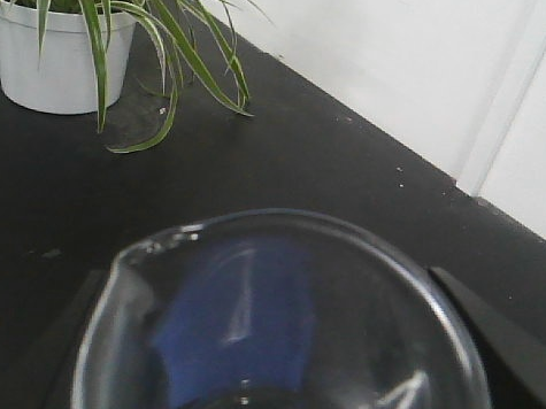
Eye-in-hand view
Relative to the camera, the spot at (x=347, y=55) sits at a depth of 32 inches.
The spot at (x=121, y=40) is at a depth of 26 inches.
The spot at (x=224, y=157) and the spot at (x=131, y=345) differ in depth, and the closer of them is the spot at (x=131, y=345).
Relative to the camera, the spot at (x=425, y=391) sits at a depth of 4 inches.
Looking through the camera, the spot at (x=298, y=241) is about 5 inches away.
